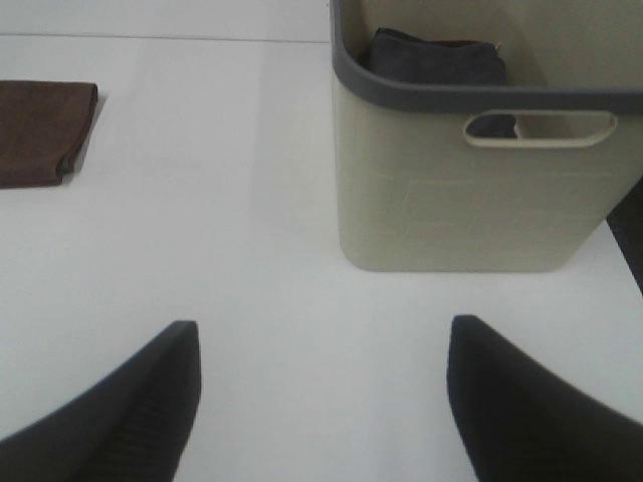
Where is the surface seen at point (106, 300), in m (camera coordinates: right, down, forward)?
(-0.181, 0.065, 0.426)

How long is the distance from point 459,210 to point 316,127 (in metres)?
0.248

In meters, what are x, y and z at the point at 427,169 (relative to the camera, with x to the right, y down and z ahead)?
(0.070, -0.036, 0.335)

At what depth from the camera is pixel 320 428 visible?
14.44 inches

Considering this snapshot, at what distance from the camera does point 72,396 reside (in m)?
0.376

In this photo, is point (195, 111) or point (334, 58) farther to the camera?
point (195, 111)

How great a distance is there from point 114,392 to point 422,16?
61.8cm

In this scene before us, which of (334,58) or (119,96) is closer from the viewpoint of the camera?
(334,58)

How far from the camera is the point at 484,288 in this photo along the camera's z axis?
444 mm

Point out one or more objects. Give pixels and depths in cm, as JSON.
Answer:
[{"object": "dark folded cloth", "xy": [433, 58], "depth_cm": 58.6}]

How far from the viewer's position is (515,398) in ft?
0.284

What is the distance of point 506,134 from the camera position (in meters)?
0.522

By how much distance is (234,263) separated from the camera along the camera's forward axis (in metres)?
0.453

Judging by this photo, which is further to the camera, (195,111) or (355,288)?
(195,111)

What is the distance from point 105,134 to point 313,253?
0.277 m

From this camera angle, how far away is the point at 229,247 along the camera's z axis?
46.5cm

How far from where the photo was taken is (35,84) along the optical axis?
576 millimetres

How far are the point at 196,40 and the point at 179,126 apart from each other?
171mm
